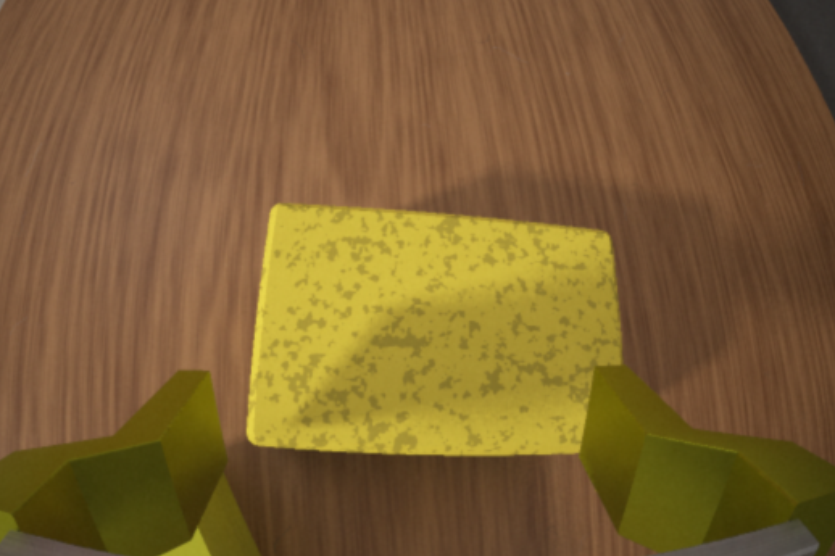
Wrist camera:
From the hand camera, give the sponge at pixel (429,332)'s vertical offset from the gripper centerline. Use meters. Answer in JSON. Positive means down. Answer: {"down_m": -0.006}
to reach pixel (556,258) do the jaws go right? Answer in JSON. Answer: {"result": true}
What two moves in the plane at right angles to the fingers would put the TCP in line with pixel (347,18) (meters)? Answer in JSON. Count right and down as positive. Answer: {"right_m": -0.024, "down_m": -0.108}
